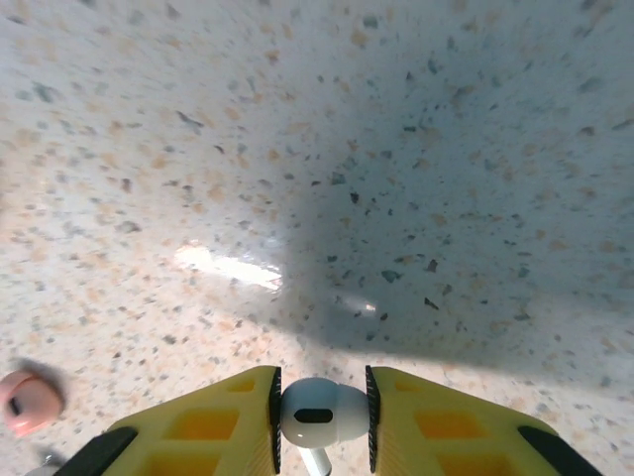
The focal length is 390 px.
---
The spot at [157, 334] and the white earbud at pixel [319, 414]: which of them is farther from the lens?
the spot at [157, 334]
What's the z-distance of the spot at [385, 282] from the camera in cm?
9.4 cm
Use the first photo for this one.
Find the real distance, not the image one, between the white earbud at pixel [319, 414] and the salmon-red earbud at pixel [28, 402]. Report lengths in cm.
10.9 cm
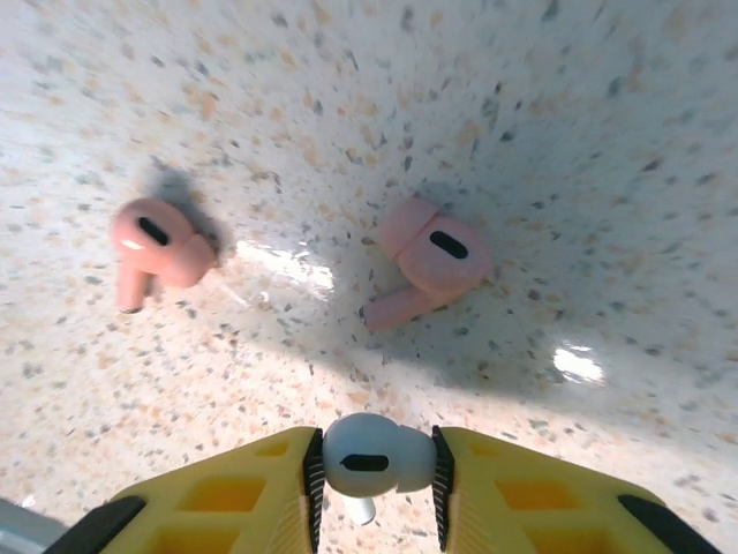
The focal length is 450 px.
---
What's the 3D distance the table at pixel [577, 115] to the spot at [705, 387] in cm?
6.2 cm
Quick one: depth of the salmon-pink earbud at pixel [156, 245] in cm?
9.5 cm
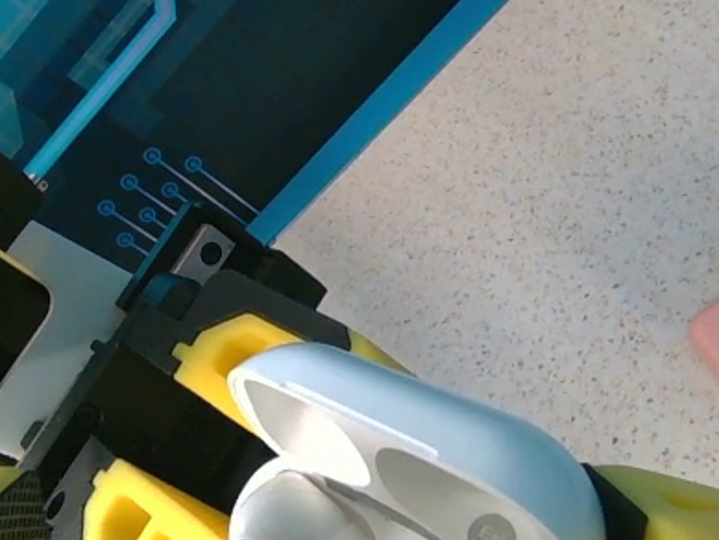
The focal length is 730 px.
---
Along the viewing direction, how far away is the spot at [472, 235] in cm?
55.9 cm
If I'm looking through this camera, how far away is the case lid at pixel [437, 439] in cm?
8.4 cm
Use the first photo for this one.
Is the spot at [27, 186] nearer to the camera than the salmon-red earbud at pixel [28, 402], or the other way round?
the spot at [27, 186]
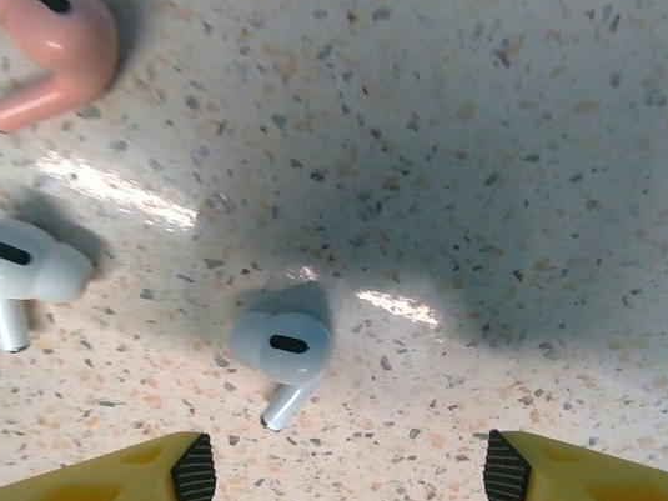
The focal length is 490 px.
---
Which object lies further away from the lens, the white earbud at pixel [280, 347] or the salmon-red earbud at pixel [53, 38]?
the white earbud
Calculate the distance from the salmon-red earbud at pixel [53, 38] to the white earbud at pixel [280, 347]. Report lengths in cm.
6.7 cm
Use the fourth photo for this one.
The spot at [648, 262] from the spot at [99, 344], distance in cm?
12.4 cm
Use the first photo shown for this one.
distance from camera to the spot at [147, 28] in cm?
8.4 cm
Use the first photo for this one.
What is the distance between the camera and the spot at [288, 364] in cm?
11.1 cm
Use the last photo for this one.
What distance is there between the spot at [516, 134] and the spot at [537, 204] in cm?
1.5 cm
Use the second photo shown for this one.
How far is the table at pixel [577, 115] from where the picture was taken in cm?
8.0 cm
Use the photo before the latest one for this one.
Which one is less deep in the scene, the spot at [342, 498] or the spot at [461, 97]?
the spot at [342, 498]
